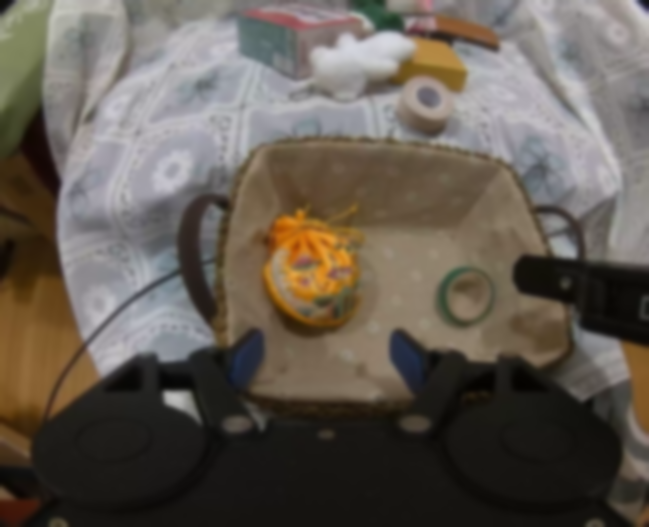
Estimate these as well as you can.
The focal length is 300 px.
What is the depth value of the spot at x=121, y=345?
22.3 cm
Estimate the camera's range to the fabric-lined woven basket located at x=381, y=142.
21.7 cm
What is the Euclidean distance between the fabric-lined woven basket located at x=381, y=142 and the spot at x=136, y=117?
26.0 cm
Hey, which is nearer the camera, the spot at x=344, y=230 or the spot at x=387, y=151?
the spot at x=387, y=151
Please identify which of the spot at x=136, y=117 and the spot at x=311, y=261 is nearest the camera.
the spot at x=311, y=261
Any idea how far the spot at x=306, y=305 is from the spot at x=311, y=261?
3.0 cm
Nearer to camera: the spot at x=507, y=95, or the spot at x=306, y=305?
the spot at x=306, y=305
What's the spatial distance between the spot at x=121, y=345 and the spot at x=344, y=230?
23.0 cm
